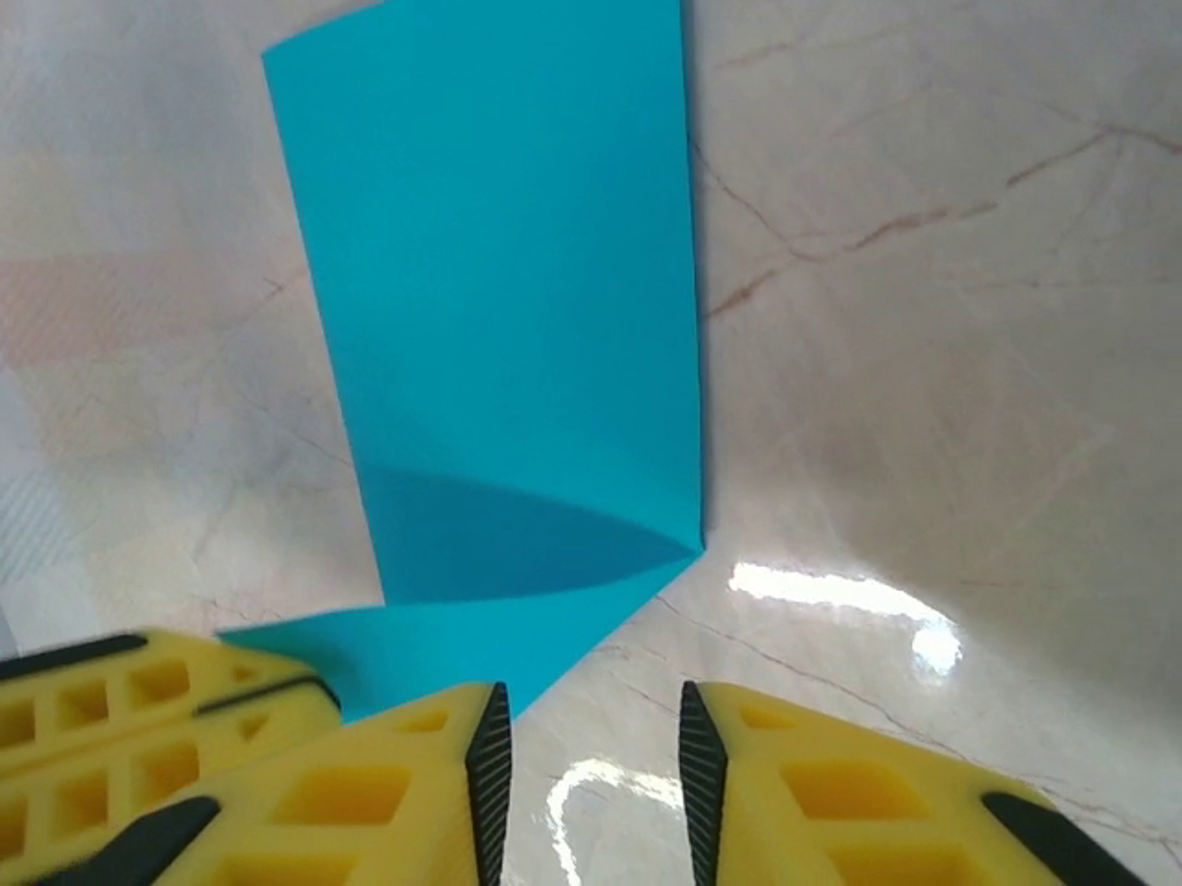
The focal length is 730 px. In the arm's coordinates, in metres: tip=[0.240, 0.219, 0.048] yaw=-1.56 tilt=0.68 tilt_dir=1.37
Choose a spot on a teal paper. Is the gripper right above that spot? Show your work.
Teal paper: at (486, 155)
Where the gripper would land: (736, 593)
Error right in the image ≈ -0.051 m
Error up in the image ≈ 0.072 m
Image right, in the arm's axes = (cos(yaw), sin(yaw)) = (cos(-1.56), sin(-1.56)) = (0.011, -1.000)
Image up, in the arm's axes = (-sin(yaw), cos(yaw)) = (1.000, 0.011)
Move = error right × image right + error up × image up = -0.051 × (0.011, -1.000) + 0.072 × (1.000, 0.011) = (0.071, 0.052) m
New position = tip + move = (0.240, 0.219) + (0.071, 0.052) = (0.311, 0.271) m
Distance to move = √(0.071² + 0.052²) = 0.088 m
Lined up (within 0.02 m)? 0.088 ≥ 0.02, so no
